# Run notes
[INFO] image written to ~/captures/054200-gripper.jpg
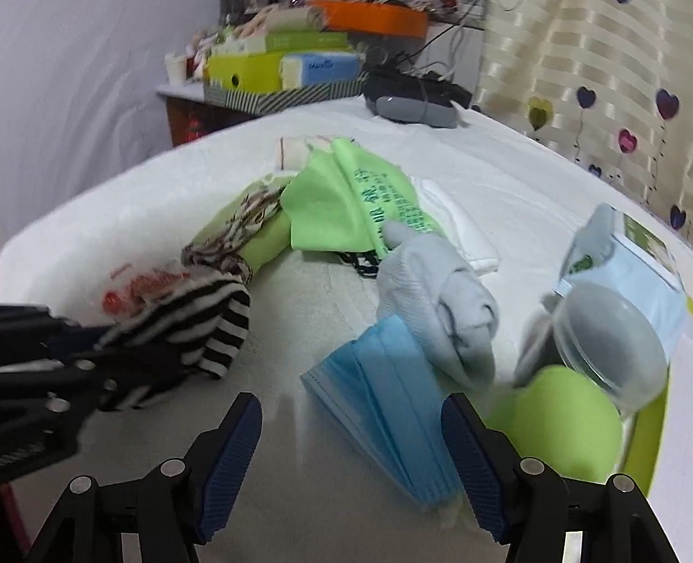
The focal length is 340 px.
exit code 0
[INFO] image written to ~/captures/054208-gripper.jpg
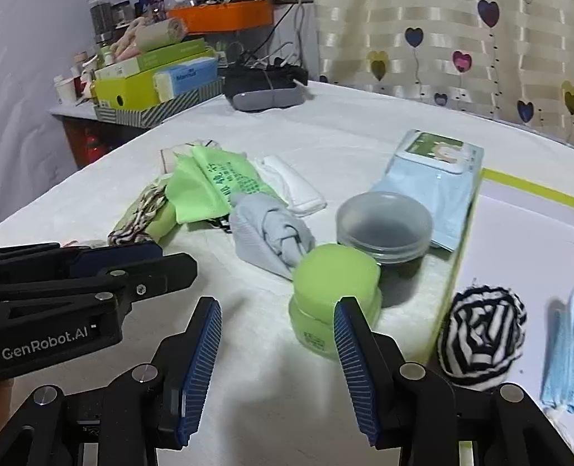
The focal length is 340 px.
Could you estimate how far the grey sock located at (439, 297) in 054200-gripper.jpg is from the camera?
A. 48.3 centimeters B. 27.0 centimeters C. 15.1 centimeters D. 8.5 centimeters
C
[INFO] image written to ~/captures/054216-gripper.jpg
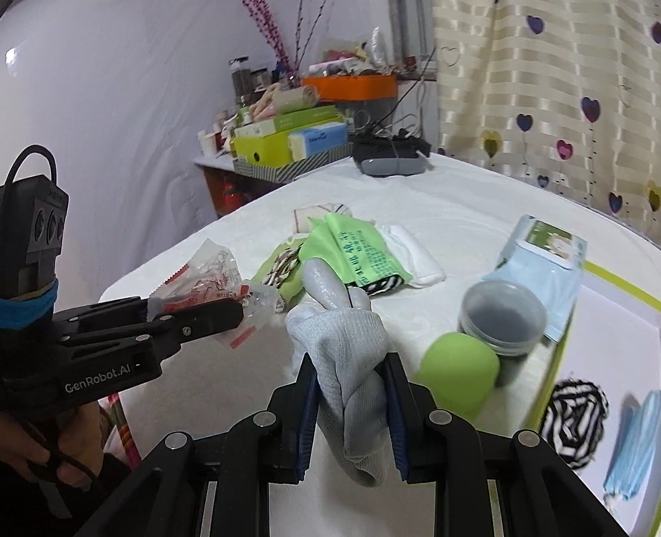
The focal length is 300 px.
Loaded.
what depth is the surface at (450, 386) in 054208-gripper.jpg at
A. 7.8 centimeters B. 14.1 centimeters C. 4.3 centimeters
A
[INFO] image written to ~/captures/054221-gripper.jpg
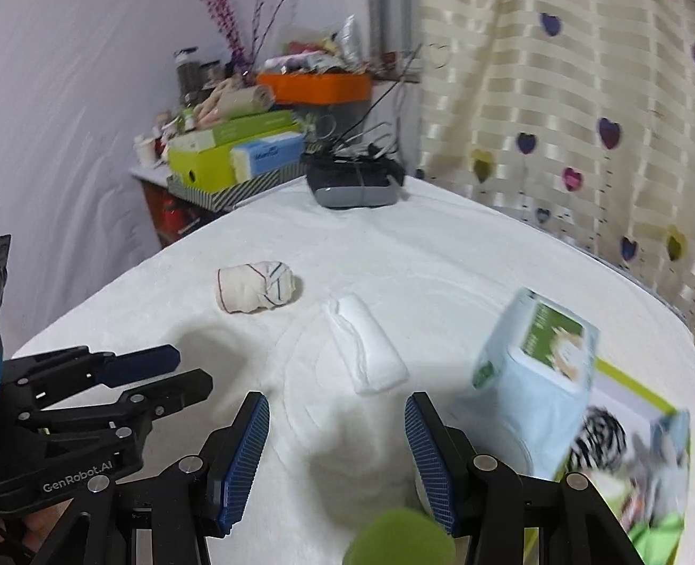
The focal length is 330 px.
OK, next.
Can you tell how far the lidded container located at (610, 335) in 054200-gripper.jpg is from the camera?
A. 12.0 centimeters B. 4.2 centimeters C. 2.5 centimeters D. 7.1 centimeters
A
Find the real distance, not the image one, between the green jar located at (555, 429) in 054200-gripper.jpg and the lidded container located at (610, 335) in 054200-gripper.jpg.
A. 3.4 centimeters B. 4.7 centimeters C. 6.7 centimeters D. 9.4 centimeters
C
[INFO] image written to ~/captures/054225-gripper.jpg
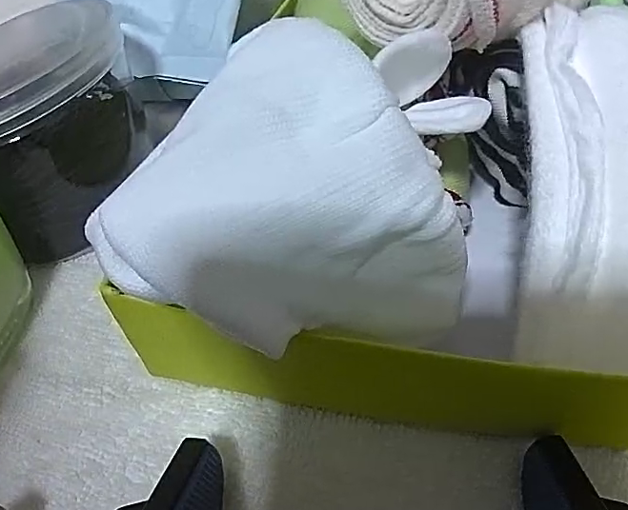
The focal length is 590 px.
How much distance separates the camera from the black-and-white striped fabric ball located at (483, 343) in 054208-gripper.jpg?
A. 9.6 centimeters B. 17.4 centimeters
B
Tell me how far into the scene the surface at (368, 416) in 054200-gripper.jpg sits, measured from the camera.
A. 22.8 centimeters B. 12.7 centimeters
B
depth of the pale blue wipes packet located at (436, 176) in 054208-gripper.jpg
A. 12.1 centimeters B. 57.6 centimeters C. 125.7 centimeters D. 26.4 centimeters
D
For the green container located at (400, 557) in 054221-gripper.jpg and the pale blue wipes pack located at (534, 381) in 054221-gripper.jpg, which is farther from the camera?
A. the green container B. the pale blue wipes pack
B
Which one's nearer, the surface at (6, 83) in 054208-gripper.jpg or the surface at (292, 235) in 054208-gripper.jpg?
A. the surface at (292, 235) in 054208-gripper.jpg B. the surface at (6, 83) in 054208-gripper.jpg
A
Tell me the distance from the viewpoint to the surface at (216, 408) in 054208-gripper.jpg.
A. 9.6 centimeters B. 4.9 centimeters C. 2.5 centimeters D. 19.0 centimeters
D
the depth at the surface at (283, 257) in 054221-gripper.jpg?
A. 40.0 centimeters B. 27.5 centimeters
A
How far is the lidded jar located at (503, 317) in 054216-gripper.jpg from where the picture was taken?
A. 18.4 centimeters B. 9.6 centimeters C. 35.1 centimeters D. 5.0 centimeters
A
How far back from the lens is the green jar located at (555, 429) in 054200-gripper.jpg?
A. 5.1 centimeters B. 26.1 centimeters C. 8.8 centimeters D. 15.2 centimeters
C
